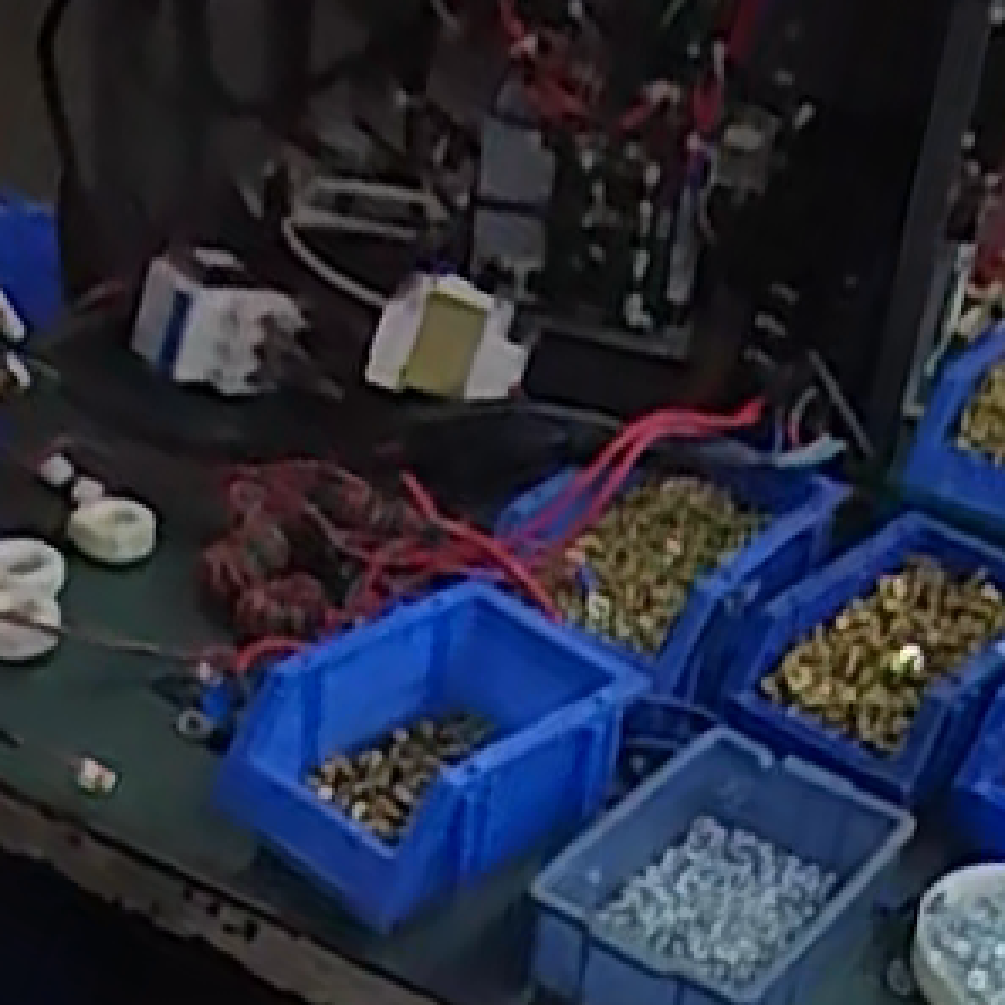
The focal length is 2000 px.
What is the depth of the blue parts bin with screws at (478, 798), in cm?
85.3
